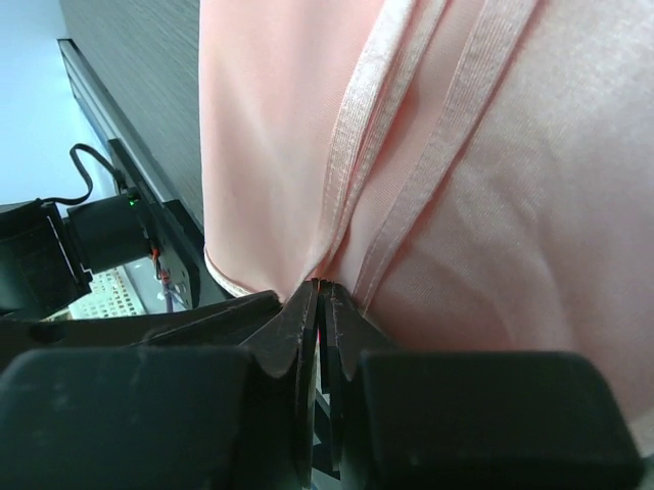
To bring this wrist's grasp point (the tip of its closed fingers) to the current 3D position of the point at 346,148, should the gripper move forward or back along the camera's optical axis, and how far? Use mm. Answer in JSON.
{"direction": "back", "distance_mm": 40}

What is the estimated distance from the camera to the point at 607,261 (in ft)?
0.241

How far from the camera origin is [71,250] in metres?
0.322

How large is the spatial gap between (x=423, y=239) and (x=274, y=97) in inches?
2.54

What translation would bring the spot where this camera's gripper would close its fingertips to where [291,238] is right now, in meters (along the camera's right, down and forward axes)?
(-0.011, -0.020, 0.001)

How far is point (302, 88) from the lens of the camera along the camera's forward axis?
11.5cm

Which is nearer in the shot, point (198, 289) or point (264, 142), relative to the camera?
point (264, 142)

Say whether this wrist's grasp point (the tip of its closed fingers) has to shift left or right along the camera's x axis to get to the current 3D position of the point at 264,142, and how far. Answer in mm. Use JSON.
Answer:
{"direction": "left", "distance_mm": 19}

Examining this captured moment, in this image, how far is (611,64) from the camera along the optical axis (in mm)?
63

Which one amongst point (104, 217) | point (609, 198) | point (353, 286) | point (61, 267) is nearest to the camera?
point (609, 198)

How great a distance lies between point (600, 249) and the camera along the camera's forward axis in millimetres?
74

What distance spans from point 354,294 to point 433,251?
38 mm

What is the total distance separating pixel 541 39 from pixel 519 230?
37 millimetres

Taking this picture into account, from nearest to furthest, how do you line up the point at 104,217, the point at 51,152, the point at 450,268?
the point at 450,268 → the point at 104,217 → the point at 51,152

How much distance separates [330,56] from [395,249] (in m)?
0.055

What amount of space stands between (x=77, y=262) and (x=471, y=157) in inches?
13.39

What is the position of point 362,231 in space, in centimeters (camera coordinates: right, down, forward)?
(1.0, -0.4, 12.1)

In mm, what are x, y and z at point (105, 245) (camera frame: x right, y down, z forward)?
(-190, 1, 339)

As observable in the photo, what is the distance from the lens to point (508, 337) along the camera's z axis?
98mm

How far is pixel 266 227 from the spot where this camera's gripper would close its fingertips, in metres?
0.034

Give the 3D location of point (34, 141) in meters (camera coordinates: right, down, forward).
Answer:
(-0.416, -0.146, 0.560)

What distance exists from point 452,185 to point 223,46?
0.088m

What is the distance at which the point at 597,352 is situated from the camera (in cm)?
8.1

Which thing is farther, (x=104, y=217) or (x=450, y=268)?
(x=104, y=217)

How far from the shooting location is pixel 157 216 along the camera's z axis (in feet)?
1.121

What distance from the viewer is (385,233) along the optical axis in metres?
0.113

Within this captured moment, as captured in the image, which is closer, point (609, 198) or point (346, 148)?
point (609, 198)
